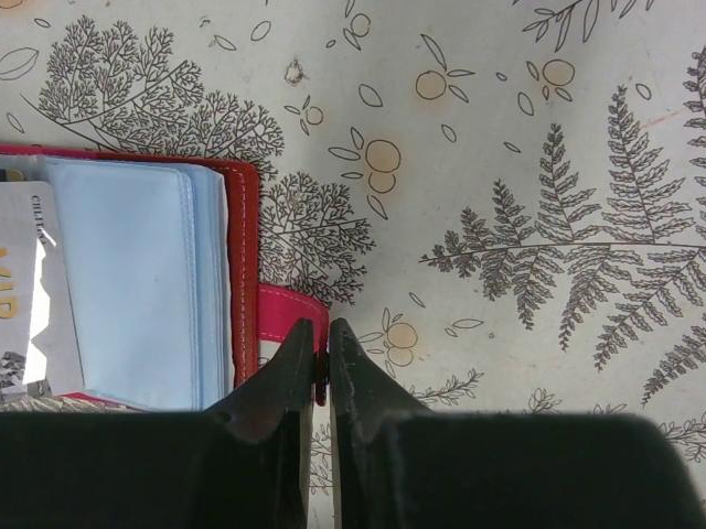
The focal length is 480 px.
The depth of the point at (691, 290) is 14.3 cm.
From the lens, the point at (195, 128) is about 15.5 cm away.
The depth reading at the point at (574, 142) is 13.7 cm.
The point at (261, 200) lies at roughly 15.8 cm from the camera.
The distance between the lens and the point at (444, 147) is 14.3 cm.
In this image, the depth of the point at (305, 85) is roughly 14.5 cm.
